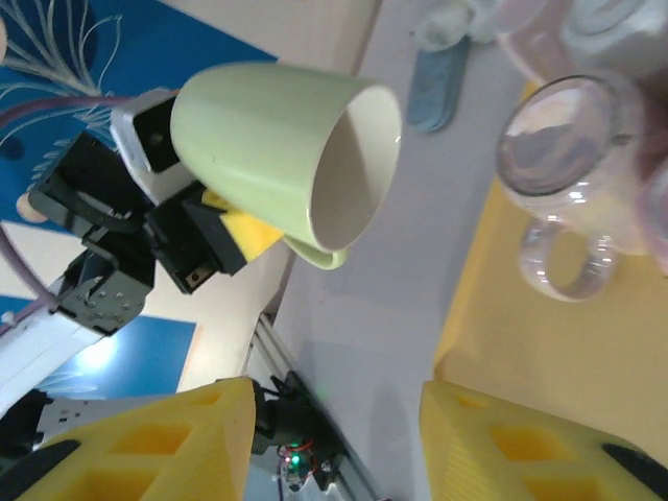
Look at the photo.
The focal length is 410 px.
In photo terms, if a rope tied to the handle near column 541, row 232 is pulled rightwards, does the handle move away from the centre or toward the centre? Format: JSON -> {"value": "away from the centre"}
Should the photographer's focus distance for the mug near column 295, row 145 be set farther or nearer compared with that for the handle? Format: JSON -> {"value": "nearer"}
To correct an aim that landed on the handle when the mug was the target, which way in the image should it move, right or left? Format: JSON -> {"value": "left"}
Does a rightward nudge carry the yellow tray near column 586, row 362 away from the centre or toward the centre of the image? Format: JSON -> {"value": "away from the centre"}
For a narrow frame that holds only half the photo, right or left, which half should go in so the part of the yellow tray near column 586, row 362 is included? Format: JSON -> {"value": "right"}
Rebuilding this photo as paper cutout layers, should the handle be placed in front of the mug? Format: JSON -> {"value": "no"}
